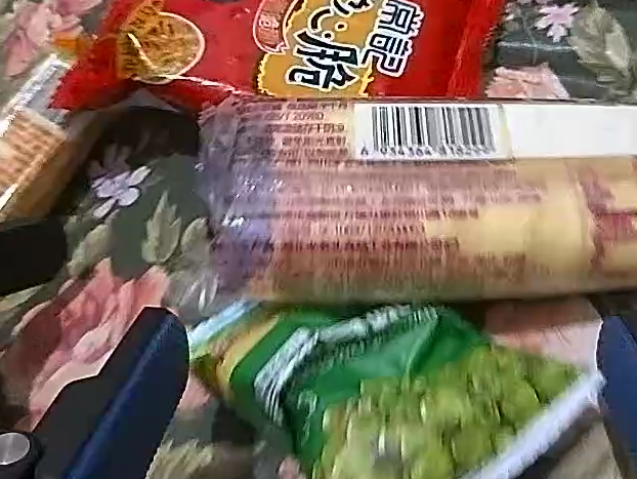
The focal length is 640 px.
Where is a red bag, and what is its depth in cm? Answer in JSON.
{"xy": [245, 0], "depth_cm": 17.0}
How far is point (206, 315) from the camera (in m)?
0.145
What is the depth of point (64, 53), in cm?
18.0
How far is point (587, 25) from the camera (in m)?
0.181
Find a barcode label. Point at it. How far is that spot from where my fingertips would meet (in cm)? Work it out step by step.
Where the fingertips would meet: at (394, 336), depth ≈ 12.9 cm
Barcode label: at (393, 130), depth ≈ 12.8 cm
Ahead = object depth − fingertip depth = 12.8 − 12.9 = -0.1 cm
Right of the fingertips ≈ 0.0 cm
Down from the fingertips ≈ -4.3 cm
Total distance = √(ahead² + right² + down²) = √((-0.1)² + 0.0² + (-4.3)²) = 4.3 cm
